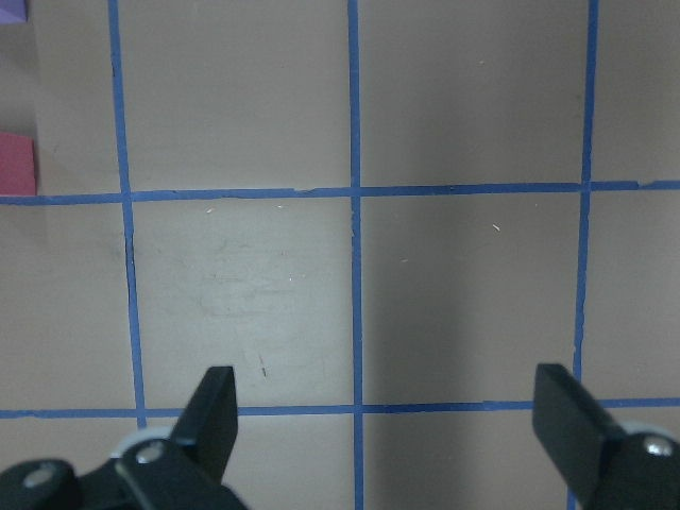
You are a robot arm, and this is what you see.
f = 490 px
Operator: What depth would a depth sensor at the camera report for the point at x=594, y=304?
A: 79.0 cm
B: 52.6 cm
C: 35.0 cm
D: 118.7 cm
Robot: B
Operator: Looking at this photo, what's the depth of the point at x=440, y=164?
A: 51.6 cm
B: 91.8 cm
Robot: A
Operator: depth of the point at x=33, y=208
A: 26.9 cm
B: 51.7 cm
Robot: B
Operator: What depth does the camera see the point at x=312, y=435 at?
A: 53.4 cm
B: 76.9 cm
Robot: A
